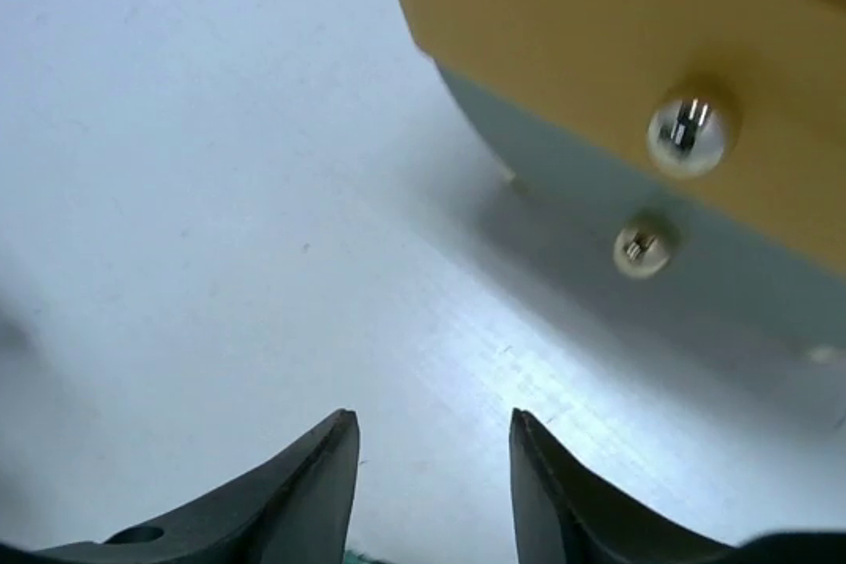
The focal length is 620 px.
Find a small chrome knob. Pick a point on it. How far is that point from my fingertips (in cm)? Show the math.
Where the fingertips would meet: pixel (432, 426), depth ≈ 14.9 cm
Small chrome knob: pixel (687, 128), depth ≈ 15.1 cm
Forward = object depth - fingertip depth = 15.1 - 14.9 = 0.2 cm
Right of the fingertips ≈ 6.2 cm
Down from the fingertips ≈ -7.3 cm
Straight-line distance = sqrt(forward^2 + right^2 + down^2) = sqrt(0.2^2 + 6.2^2 + (-7.3)^2) = 9.6 cm
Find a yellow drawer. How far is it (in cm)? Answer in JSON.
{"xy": [842, 167], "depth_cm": 14.5}
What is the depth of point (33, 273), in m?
0.335
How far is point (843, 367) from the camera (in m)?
0.266
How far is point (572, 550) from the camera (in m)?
0.076
